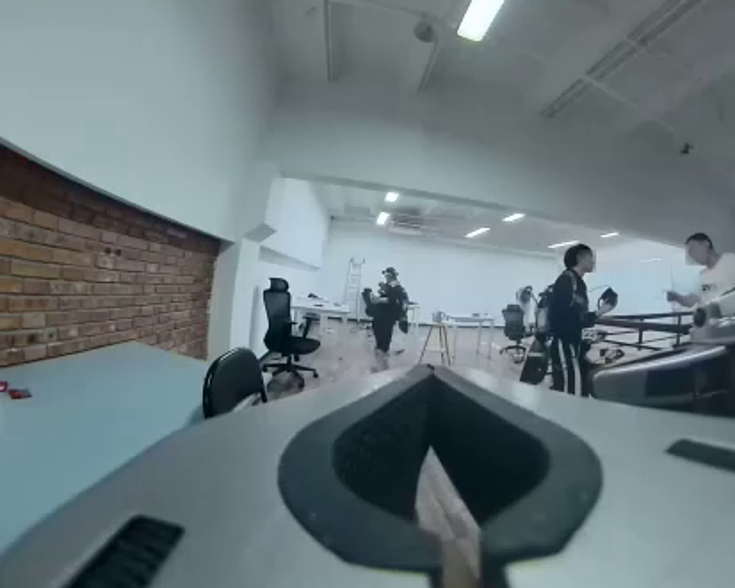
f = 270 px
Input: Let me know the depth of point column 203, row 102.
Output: 1.23m
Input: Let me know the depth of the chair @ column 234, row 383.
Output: 0.93m
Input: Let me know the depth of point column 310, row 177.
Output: 2.36m
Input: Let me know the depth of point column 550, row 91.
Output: 1.87m
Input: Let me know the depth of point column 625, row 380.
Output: 0.14m
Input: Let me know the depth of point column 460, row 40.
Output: 1.60m
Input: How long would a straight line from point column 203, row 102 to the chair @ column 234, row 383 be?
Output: 1.48m
